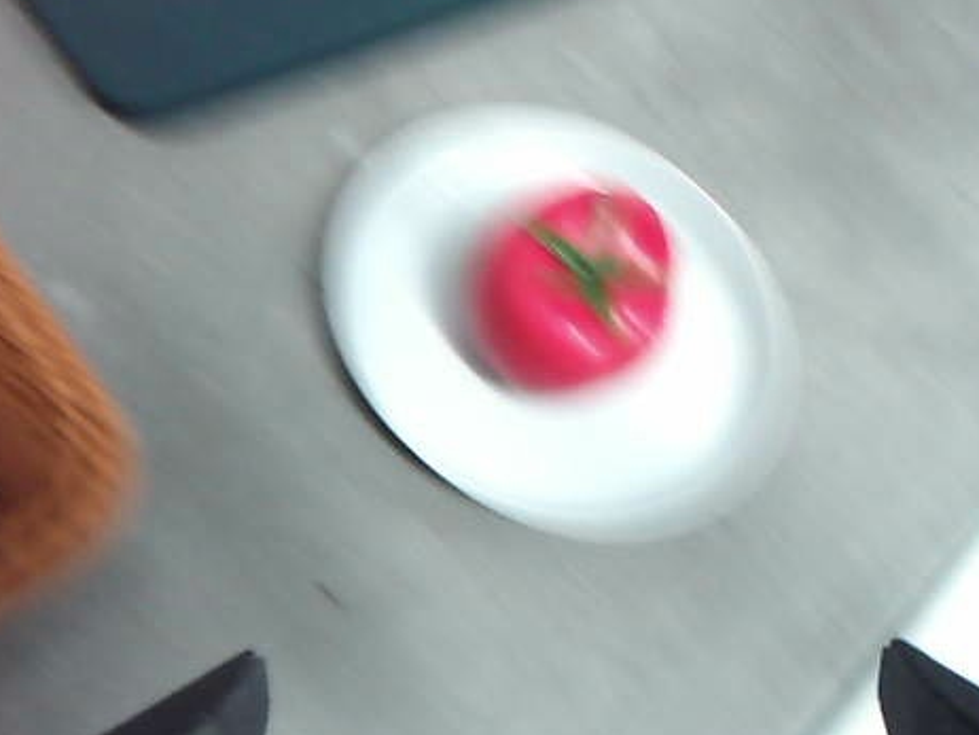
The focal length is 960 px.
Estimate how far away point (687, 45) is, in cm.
48.9
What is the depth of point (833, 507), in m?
0.407
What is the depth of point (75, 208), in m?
0.340
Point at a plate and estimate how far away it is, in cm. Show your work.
Location: (700, 426)
Edge pixels: (365, 157), (754, 491)
Size in pixels = sqrt((754 - 365)**2 + (491 - 157)**2) = 513 px
True size ~ 21.0 cm
Depth = focal length * true size / size in pixels = 960 * 21.0 / 513 = 39.3 cm
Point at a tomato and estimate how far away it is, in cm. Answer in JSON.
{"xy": [573, 284], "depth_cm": 35.3}
